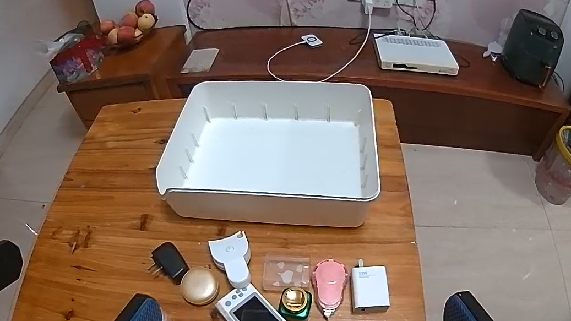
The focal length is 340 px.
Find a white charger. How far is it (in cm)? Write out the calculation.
Position in the image: (370, 292)
Edge pixels: (351, 286), (387, 284)
Size in the image = sqrt((387 - 351)^2 + (286 - 284)^2) = 36 px
Real size ≈ 4.5 cm
Distance = focal length * real size / size in the image = 340 * 4.5 / 36 = 42.5 cm
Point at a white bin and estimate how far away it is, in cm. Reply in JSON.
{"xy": [272, 153], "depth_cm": 56.4}
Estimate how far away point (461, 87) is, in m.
1.133
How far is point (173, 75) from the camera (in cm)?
119.9
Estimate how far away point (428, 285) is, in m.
1.077
